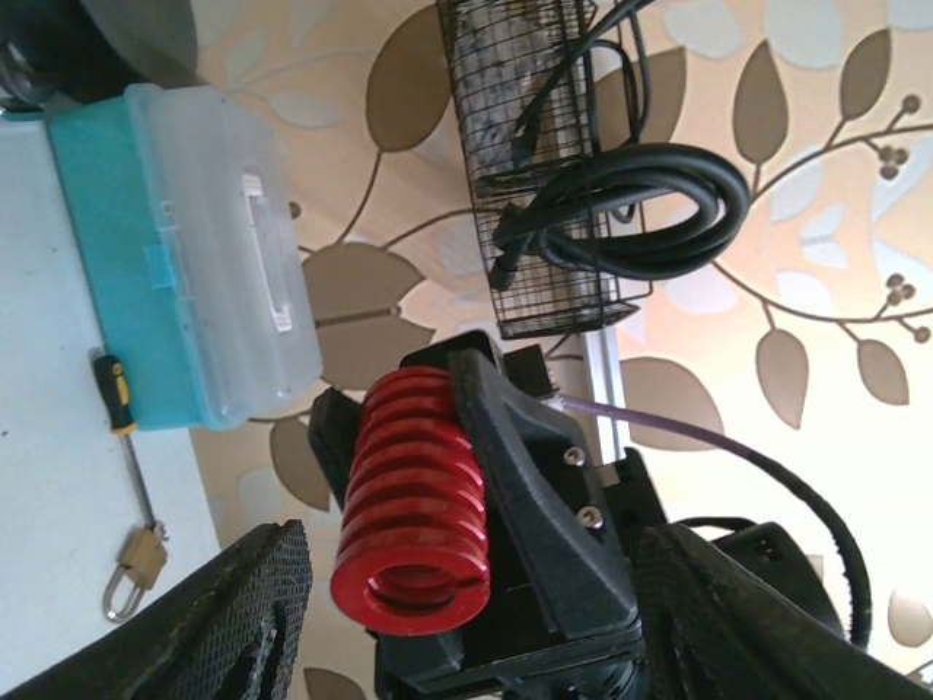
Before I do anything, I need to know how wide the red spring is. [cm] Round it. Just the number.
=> 3
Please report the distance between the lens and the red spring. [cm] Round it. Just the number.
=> 10
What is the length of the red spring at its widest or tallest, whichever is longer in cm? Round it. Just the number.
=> 6
